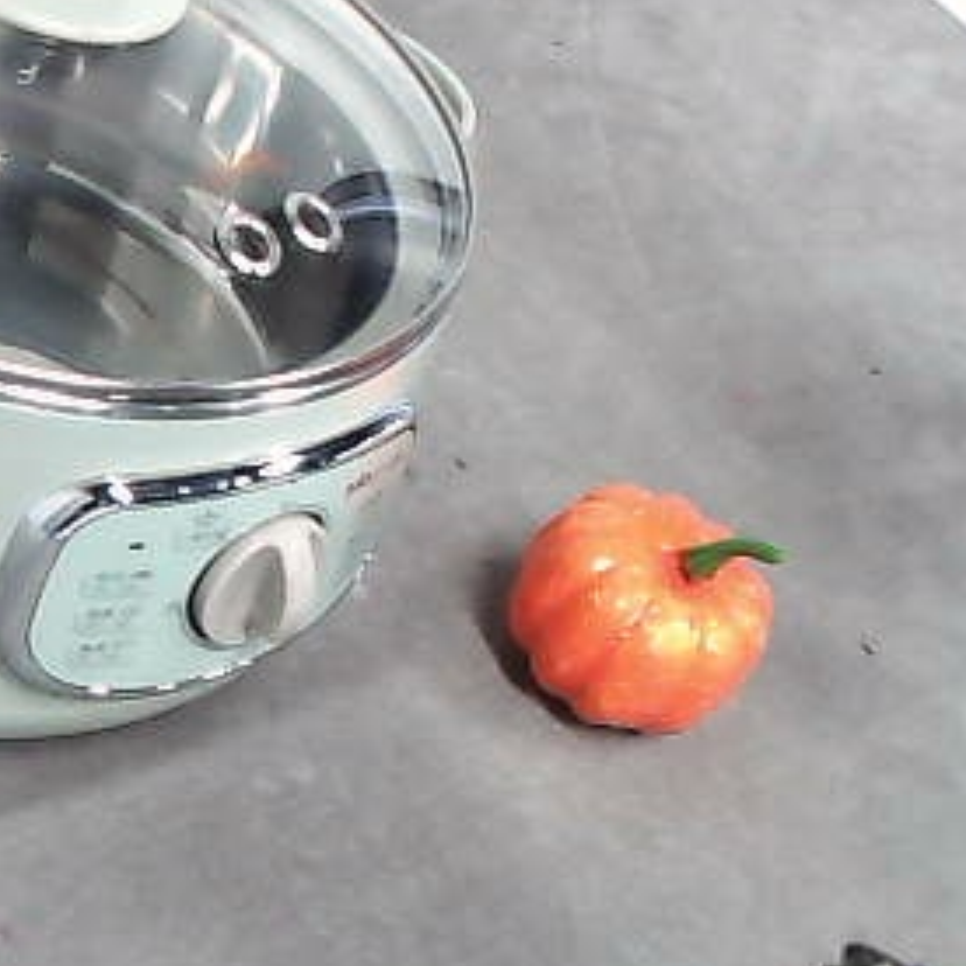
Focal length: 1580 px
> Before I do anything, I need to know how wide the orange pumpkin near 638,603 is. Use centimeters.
Approximately 8.0 centimeters
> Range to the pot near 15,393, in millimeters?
Approximately 322 millimeters
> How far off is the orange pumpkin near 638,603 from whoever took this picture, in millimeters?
Approximately 482 millimeters
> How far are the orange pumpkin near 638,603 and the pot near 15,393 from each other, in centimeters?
Approximately 23.0 centimeters
